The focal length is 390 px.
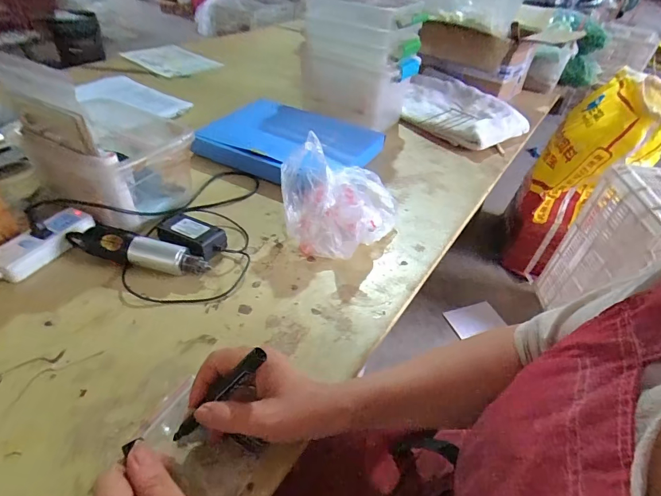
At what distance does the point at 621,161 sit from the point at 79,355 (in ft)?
4.90

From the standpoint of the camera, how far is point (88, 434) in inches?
14.34

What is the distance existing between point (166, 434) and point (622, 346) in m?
0.37

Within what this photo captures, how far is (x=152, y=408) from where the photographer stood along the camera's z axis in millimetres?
385

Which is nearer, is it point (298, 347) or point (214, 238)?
point (298, 347)

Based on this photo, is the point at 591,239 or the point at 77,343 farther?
the point at 591,239

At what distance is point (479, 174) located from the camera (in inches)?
32.54

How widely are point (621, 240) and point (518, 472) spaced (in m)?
1.15

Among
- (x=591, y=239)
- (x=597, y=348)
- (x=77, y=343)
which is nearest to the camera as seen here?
(x=597, y=348)

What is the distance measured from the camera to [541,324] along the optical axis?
0.36m

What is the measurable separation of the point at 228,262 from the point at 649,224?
1.08 meters

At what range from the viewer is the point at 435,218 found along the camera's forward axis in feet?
2.25

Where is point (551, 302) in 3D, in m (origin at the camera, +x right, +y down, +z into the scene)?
(0.820, 0.202, 1.447)

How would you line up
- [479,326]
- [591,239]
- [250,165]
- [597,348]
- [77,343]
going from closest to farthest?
[597,348], [77,343], [250,165], [591,239], [479,326]

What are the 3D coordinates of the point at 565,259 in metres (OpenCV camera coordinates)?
(0.830, 0.042, 1.376)

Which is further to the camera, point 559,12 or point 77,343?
point 559,12

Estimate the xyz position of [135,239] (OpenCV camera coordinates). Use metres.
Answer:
(-0.262, -0.011, 0.524)

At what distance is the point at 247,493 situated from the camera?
0.34m

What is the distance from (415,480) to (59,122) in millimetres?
630

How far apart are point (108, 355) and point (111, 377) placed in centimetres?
2.9

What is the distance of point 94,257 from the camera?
20.99 inches

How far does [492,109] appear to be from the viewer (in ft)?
3.20

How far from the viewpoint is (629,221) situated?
1075mm
